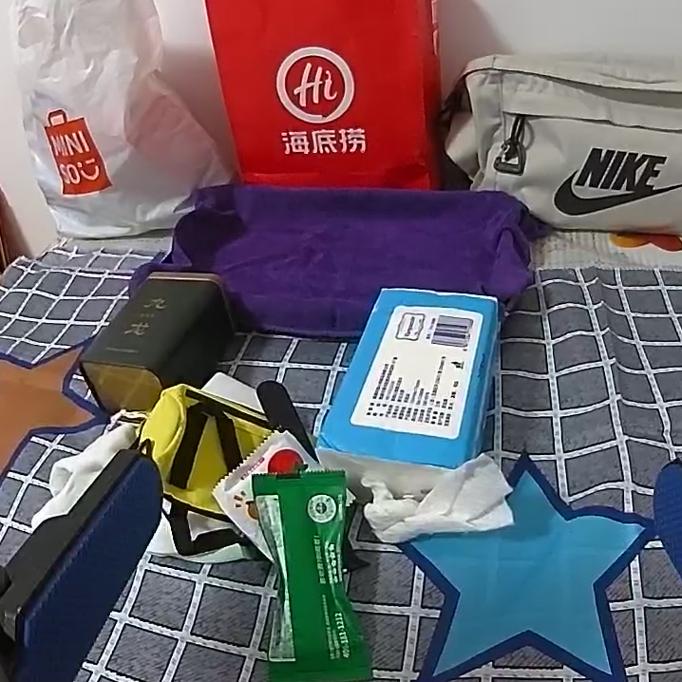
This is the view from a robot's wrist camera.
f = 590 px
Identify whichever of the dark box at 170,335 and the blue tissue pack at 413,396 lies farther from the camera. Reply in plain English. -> Checking the dark box at 170,335 against the blue tissue pack at 413,396, the farther from the camera turns out to be the dark box.
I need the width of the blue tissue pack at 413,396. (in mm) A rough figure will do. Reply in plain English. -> From the image, the width of the blue tissue pack at 413,396 is estimated at 92 mm.
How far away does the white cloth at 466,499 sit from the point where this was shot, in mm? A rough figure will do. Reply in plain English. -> From the viewpoint of this photo, the white cloth at 466,499 is 308 mm away.
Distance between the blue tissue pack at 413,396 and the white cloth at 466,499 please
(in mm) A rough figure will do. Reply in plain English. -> In the real scene, the blue tissue pack at 413,396 and the white cloth at 466,499 are separated by 73 mm, point to point.
